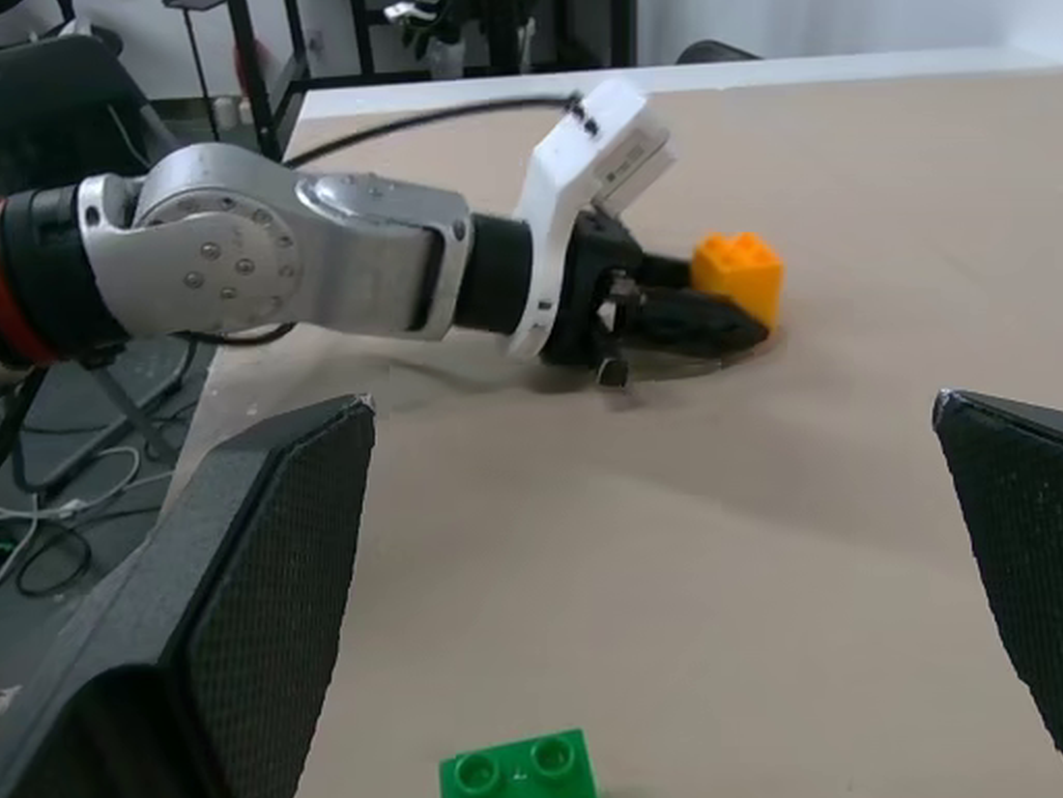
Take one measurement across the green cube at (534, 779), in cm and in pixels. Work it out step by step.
True size ≈ 3.2 cm
Edges: (440, 779), (595, 779)
Size in pixels = 595 − 440 = 155 px
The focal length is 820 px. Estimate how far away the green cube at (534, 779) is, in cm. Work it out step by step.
Distance = focal length × true size ÷ size in pixels = 820 × 3.2 ÷ 155 = 16.9 cm
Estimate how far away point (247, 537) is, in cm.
6.5
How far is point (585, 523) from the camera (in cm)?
27.8
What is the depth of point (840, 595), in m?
0.248
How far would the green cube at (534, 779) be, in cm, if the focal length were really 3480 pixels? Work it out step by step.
Distance = focal length × true size ÷ size in pixels = 3480 × 3.2 ÷ 155 = 71.8 cm
